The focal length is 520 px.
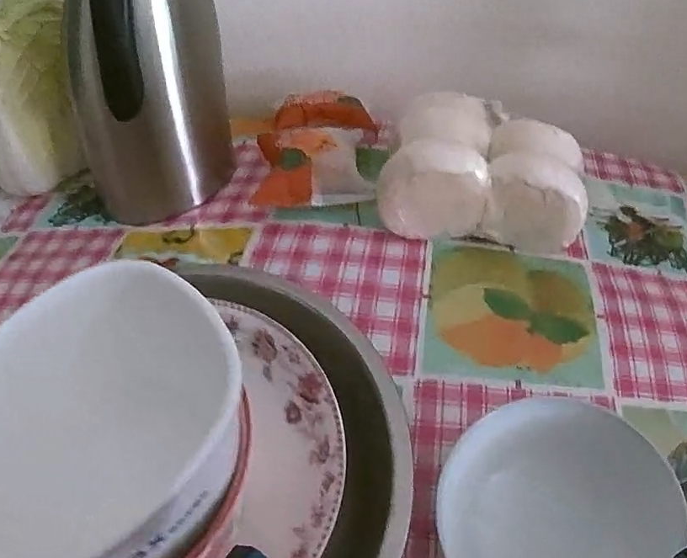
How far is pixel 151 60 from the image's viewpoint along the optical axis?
325 mm

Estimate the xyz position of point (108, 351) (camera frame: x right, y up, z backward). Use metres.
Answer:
(-0.092, -0.022, -0.185)

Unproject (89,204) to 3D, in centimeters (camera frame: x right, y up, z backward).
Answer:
(-24.0, 8.2, -44.5)

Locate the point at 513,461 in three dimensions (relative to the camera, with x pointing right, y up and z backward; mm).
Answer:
(78, -84, -218)

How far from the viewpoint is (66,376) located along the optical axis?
0.585 ft

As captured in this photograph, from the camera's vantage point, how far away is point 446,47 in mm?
476

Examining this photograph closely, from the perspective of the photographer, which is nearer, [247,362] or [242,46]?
[247,362]

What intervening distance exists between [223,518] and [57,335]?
0.317 ft

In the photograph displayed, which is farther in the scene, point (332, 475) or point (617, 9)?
point (617, 9)

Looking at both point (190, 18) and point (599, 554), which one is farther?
point (190, 18)

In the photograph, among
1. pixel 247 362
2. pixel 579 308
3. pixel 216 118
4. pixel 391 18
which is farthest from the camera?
pixel 391 18

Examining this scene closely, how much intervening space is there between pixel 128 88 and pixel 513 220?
0.886ft

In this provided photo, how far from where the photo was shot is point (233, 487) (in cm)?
15.4

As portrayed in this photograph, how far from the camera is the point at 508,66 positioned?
1.560 feet

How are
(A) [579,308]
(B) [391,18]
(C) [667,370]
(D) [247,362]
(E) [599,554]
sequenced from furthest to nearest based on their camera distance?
(B) [391,18] > (A) [579,308] > (C) [667,370] > (D) [247,362] > (E) [599,554]

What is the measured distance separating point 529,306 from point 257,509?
0.214m

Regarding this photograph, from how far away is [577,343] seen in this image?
302 mm

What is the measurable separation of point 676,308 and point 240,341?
30.0 cm

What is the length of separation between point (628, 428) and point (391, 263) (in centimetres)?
19.3

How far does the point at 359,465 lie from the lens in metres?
0.200

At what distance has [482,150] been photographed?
359 mm

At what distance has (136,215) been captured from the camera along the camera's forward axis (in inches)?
16.09

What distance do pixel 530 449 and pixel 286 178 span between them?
0.841ft
